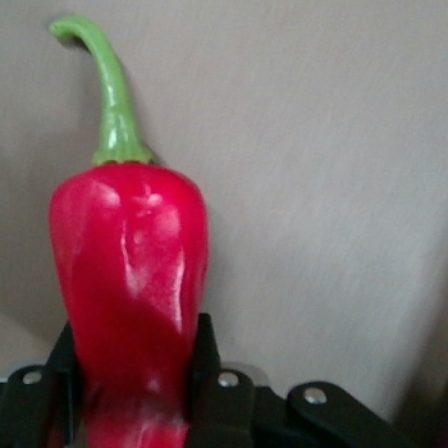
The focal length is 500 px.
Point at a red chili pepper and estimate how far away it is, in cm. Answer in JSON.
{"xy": [128, 272], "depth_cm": 11.8}
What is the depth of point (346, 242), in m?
0.160
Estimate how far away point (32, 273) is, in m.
0.157
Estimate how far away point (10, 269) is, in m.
0.157
